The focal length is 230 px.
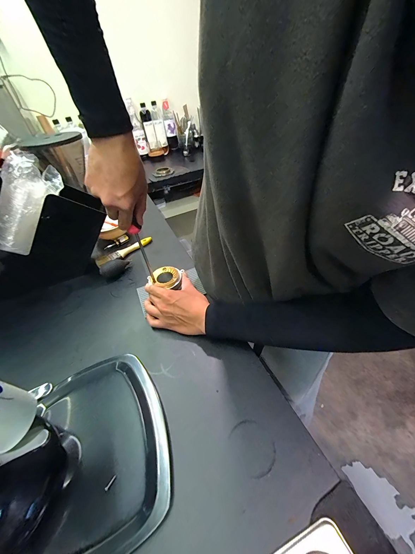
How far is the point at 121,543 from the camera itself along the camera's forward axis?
24.4 centimetres

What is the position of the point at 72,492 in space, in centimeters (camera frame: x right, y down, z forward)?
(-16.6, 26.6, 27.9)

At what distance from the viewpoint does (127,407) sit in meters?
0.359

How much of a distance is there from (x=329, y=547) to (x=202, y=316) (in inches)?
11.78

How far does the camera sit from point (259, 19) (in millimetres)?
132

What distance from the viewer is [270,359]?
2.090 feet

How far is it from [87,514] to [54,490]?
0.054 meters

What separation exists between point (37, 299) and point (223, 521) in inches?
23.11

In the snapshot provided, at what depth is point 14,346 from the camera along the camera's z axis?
1.543 feet

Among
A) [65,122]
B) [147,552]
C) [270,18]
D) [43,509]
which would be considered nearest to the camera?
[270,18]

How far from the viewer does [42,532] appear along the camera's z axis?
0.823ft

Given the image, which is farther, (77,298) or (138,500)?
(77,298)

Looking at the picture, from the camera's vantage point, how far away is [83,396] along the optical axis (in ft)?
1.205

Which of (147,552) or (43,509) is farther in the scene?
(43,509)

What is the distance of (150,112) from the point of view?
140.3 cm

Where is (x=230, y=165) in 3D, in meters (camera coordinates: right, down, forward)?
(0.023, -0.107, 0.218)

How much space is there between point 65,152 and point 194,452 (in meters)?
1.196

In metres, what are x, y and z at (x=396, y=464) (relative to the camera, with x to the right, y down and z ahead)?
(0.790, 0.781, 0.946)

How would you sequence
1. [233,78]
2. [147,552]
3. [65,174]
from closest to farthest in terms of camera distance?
1. [233,78]
2. [147,552]
3. [65,174]

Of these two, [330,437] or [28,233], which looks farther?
[330,437]

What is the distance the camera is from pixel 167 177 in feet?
3.829

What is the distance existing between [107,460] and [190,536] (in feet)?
0.445

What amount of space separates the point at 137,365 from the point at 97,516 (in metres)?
0.187
